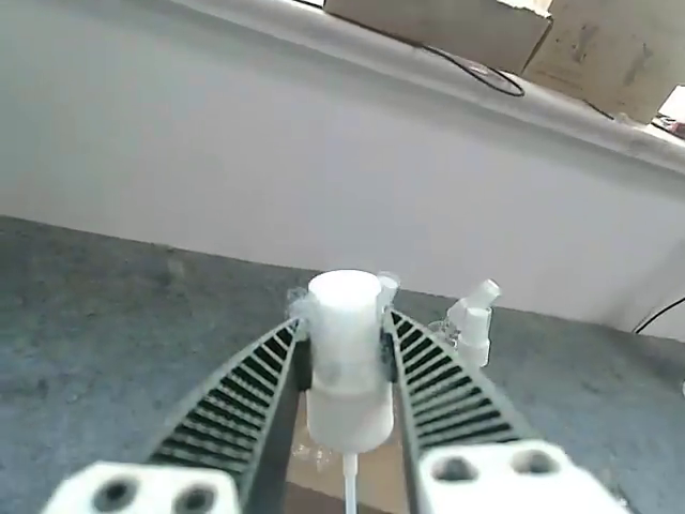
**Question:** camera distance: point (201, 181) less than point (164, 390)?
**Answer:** No.

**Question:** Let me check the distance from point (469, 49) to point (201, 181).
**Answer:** Approx. 27.1cm.

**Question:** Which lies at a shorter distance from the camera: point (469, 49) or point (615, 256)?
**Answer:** Point (469, 49).

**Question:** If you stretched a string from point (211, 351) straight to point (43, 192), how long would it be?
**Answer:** Approx. 22.7cm.

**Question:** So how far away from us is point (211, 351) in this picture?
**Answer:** Approx. 41.3cm.

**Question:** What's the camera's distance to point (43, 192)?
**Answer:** Approx. 45.9cm.

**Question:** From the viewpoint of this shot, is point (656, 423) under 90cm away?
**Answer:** Yes.

